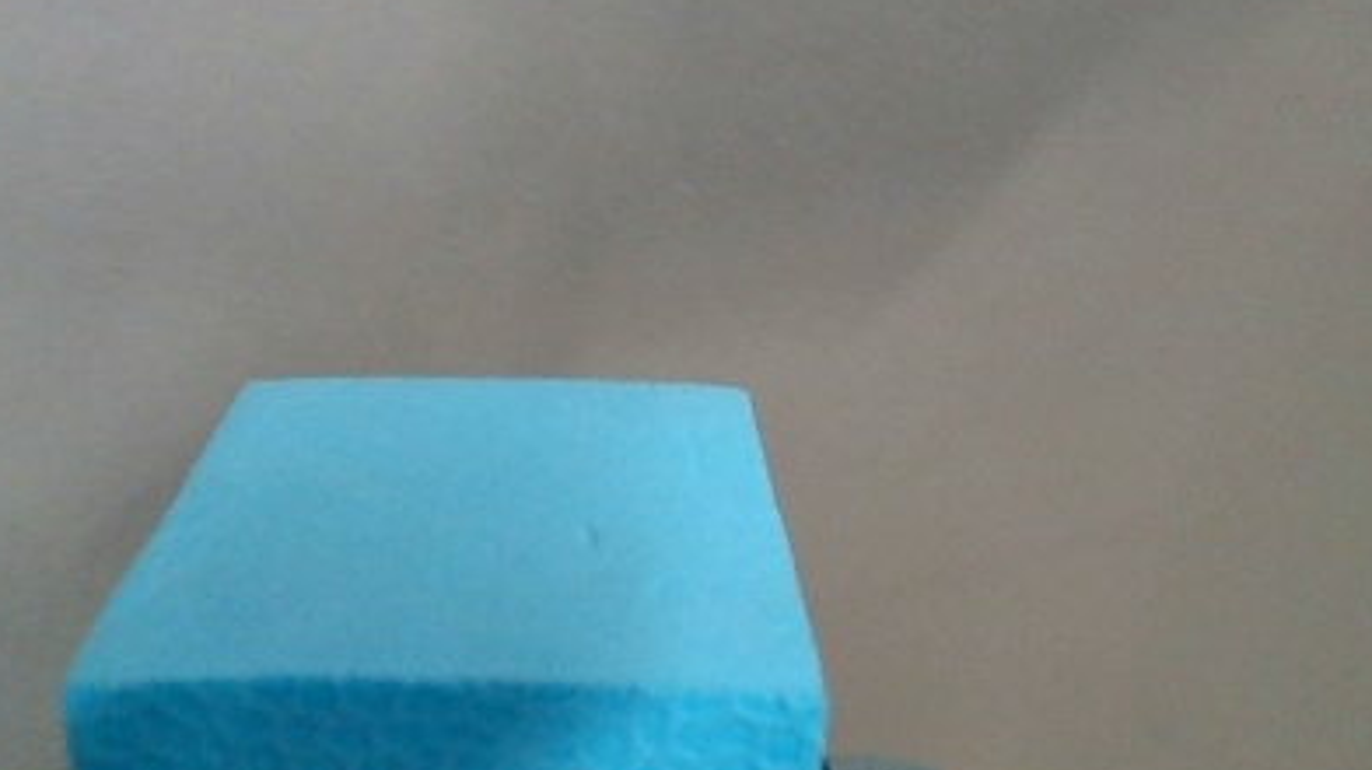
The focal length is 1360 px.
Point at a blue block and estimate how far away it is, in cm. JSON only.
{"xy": [449, 701], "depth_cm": 10.1}
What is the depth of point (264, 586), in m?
0.113
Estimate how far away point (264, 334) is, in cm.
25.0
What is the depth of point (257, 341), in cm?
25.0
